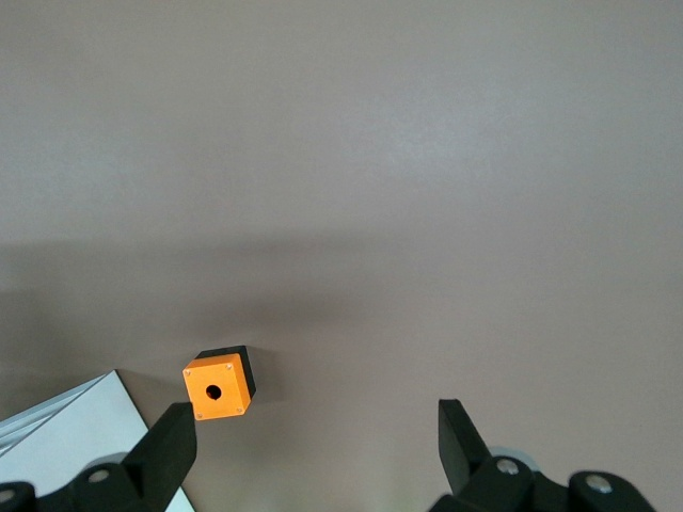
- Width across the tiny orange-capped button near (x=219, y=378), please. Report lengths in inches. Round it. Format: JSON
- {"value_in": 4}
